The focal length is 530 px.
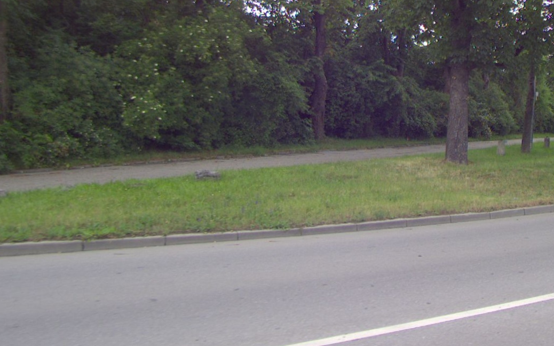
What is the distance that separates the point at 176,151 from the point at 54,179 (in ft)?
20.0

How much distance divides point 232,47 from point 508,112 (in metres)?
29.4

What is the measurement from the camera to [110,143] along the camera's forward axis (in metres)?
16.6

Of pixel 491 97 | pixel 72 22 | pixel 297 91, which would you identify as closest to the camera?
pixel 297 91

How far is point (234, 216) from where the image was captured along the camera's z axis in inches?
331

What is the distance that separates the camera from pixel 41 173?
1336cm

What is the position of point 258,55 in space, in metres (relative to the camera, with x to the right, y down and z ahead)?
(-0.79, -4.96, 23.12)

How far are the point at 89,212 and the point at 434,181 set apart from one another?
25.2ft

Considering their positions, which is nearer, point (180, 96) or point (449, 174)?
point (449, 174)

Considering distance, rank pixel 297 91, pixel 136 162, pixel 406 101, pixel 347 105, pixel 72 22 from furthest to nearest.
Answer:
pixel 406 101, pixel 347 105, pixel 72 22, pixel 297 91, pixel 136 162

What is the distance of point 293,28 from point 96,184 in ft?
54.9

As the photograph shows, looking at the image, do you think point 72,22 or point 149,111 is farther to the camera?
point 72,22

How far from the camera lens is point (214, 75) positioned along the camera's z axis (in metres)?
17.9

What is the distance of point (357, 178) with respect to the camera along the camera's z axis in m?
12.4

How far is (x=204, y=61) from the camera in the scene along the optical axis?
1837cm

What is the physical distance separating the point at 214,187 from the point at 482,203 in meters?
5.24

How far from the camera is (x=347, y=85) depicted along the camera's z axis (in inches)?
1056

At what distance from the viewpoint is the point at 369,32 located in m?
30.1

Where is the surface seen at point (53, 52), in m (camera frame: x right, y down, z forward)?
(-6.43, -3.41, 16.32)

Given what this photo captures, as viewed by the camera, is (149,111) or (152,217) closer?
(152,217)

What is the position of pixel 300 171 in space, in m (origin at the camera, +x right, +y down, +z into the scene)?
(0.58, -0.04, 12.59)

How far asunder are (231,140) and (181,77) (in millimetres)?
3410

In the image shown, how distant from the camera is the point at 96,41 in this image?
74.6 feet
